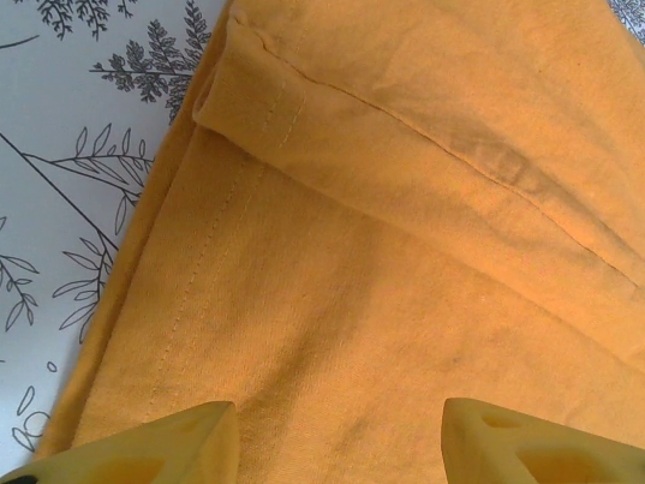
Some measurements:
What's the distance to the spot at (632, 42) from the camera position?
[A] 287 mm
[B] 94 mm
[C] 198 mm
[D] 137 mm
[C] 198 mm
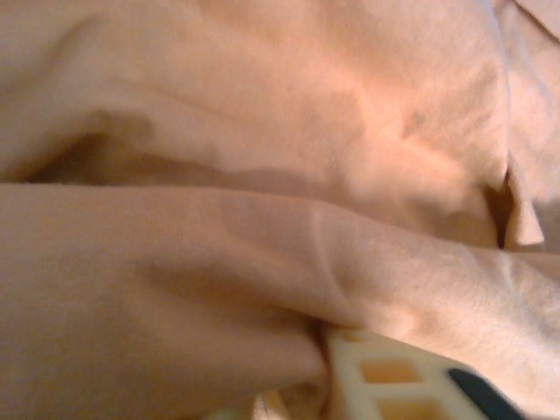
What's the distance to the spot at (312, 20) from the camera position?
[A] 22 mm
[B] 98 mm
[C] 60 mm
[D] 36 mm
[B] 98 mm
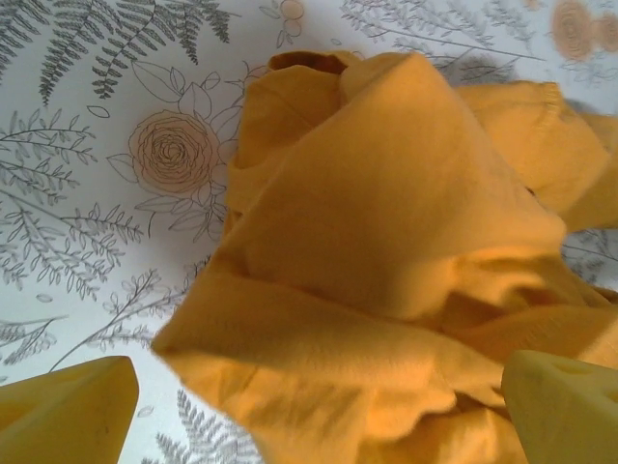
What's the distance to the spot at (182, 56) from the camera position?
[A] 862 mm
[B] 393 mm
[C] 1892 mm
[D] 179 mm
[D] 179 mm
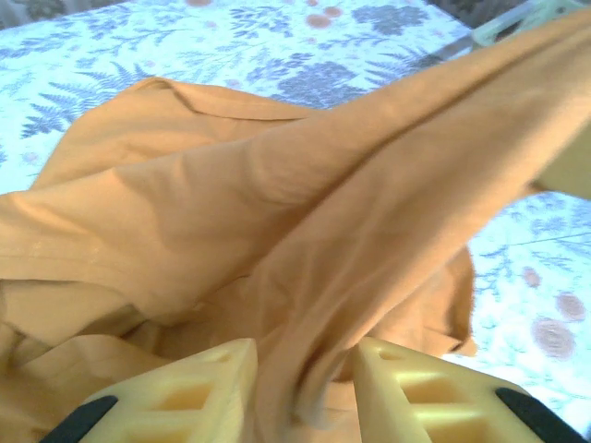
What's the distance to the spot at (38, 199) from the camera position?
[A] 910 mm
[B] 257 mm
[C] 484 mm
[B] 257 mm
